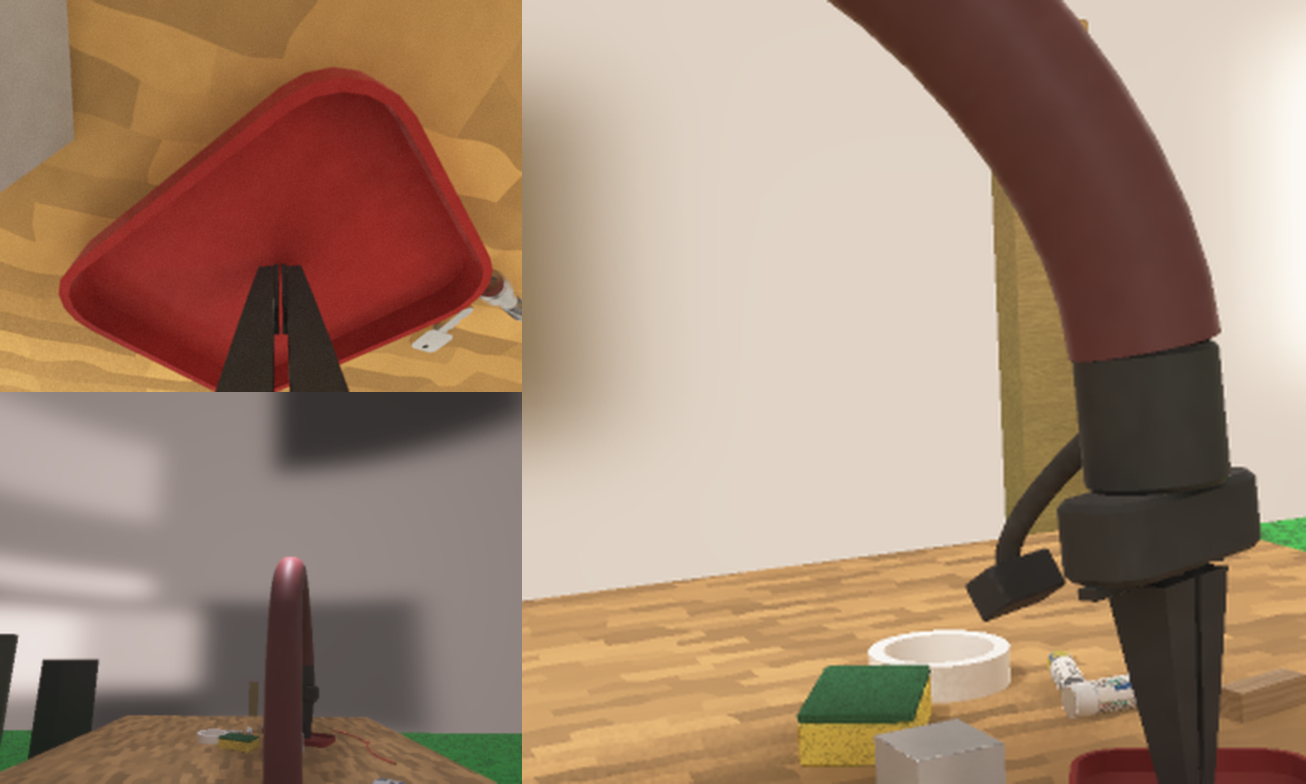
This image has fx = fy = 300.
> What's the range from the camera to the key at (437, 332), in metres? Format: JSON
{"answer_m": 0.160}
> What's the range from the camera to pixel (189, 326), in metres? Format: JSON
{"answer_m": 0.158}
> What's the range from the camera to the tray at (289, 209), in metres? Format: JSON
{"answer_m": 0.117}
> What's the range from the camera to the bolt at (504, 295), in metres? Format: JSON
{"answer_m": 0.126}
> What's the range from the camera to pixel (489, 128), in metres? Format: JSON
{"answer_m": 0.100}
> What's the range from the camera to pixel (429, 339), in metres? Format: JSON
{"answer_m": 0.164}
